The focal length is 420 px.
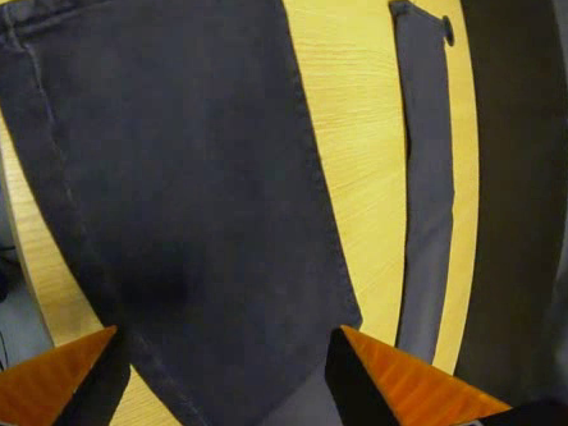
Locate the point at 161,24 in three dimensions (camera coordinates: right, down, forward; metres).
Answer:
(-0.056, -0.099, 0.165)

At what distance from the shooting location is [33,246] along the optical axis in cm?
14.1

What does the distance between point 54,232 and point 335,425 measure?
324 mm

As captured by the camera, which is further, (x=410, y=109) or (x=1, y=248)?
(x=1, y=248)

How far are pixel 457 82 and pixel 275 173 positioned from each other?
0.473m

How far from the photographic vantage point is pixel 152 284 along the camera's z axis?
0.181 m

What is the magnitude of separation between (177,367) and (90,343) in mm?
83

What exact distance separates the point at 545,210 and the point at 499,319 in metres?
0.277

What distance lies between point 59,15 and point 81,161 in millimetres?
70

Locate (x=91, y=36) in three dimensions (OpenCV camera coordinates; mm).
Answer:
(-79, -82, 141)

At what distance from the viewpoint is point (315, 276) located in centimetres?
27.7

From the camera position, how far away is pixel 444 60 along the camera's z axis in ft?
1.594

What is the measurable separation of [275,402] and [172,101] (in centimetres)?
23.3

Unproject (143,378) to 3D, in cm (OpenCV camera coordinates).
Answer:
(-6.7, 9.6, 18.3)

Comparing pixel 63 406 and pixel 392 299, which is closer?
pixel 63 406

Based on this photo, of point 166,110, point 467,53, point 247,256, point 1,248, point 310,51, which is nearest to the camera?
point 166,110

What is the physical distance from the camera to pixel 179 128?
182 millimetres

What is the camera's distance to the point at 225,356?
0.725ft

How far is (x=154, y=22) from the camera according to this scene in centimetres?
16.2

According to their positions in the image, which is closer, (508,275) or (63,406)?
(63,406)

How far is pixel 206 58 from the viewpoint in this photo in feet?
0.617

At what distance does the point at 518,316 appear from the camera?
700mm

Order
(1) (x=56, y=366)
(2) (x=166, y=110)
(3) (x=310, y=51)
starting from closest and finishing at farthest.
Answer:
(1) (x=56, y=366) < (2) (x=166, y=110) < (3) (x=310, y=51)
